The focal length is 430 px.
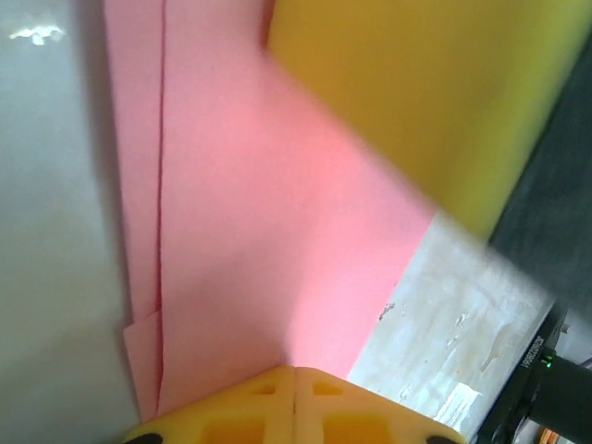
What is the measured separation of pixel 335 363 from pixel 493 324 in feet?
0.53

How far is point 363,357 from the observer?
0.395 feet

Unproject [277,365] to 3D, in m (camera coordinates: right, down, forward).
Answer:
(-0.004, 0.030, 0.089)

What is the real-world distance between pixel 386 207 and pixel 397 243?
1.5cm

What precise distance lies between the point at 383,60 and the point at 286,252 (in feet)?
0.14

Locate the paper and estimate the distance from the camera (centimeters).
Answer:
(265, 220), 7.2 centimeters

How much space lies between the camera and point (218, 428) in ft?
0.23

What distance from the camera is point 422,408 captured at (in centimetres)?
18.2

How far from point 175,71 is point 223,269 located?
3.1 centimetres

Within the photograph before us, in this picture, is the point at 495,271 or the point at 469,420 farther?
the point at 469,420

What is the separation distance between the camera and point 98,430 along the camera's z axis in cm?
6.0

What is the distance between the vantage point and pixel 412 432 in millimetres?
64

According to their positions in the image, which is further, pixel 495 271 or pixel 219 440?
pixel 495 271

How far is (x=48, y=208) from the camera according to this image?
0.05m

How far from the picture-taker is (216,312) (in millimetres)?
70

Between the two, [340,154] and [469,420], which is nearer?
[340,154]

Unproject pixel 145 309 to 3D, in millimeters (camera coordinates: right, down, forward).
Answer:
(-22, 13, 60)

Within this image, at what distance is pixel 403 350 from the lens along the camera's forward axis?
0.468 feet
